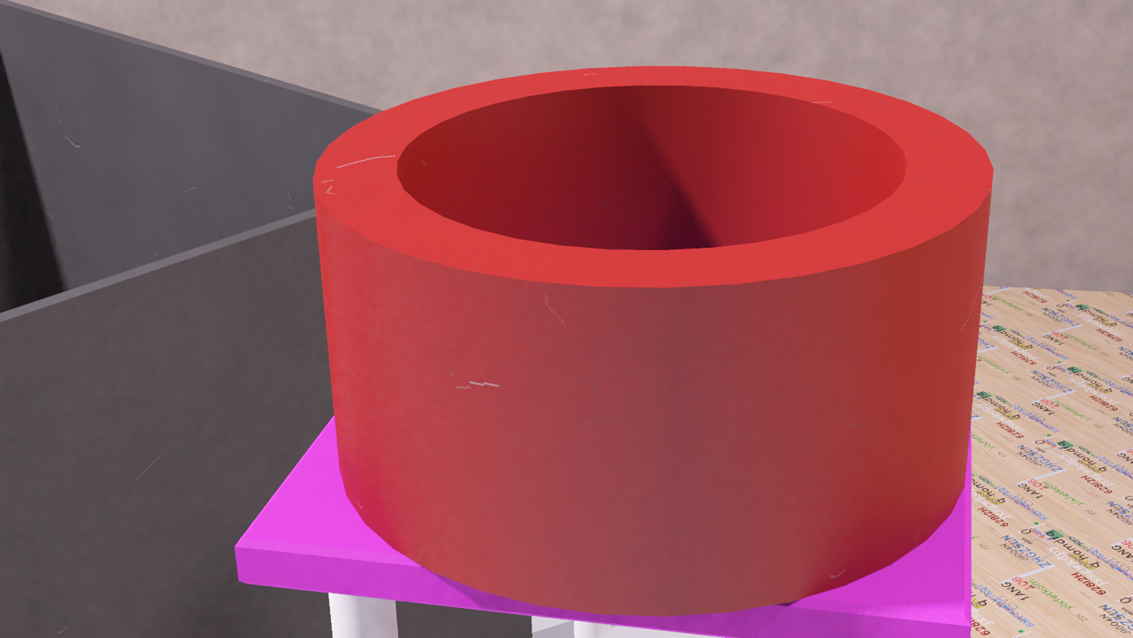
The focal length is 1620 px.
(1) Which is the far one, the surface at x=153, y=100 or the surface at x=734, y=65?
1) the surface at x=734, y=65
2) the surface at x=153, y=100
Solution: 1)
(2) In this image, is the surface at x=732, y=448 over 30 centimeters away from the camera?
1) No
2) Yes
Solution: 1)
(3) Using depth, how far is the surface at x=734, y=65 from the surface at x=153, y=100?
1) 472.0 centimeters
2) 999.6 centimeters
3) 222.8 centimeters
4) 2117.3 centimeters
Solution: 3)
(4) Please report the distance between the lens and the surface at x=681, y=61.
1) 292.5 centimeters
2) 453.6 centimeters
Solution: 1)
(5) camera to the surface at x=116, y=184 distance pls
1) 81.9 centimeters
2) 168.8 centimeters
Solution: 1)
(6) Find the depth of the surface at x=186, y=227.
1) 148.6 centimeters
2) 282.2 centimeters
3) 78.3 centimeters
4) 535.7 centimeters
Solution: 3)
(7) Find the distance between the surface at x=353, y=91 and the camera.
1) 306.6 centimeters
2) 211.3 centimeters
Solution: 1)
